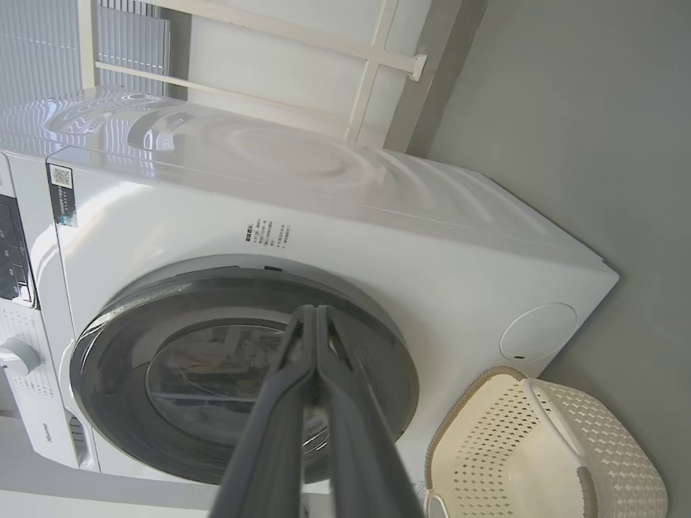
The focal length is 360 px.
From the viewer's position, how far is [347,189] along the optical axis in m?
0.45

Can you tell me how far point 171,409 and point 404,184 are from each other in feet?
1.65

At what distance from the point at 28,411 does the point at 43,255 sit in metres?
0.31

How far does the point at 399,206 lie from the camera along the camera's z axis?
0.45 metres

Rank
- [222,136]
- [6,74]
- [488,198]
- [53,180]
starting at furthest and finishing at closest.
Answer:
1. [6,74]
2. [488,198]
3. [222,136]
4. [53,180]

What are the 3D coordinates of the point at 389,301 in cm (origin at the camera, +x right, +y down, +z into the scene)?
(5.4, 5.3, 44.0)

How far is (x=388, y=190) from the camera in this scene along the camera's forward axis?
49.8 cm

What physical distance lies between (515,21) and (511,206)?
512mm

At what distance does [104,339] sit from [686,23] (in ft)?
2.62

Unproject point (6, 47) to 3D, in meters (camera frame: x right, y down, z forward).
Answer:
(-0.958, -0.605, 0.852)

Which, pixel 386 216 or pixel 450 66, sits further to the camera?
pixel 450 66

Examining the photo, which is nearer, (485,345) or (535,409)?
(535,409)

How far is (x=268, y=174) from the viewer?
1.375ft

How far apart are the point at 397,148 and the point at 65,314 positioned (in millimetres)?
940

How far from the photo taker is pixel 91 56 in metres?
0.84

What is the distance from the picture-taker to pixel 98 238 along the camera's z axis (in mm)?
347

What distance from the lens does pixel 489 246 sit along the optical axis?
421mm

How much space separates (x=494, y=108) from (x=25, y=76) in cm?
128.4

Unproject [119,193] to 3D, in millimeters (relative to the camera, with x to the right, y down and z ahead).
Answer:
(-226, -65, 326)

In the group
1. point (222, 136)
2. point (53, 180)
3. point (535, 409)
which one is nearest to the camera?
point (53, 180)

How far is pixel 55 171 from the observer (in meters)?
0.31

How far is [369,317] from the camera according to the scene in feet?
1.27

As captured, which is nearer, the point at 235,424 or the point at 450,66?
the point at 235,424
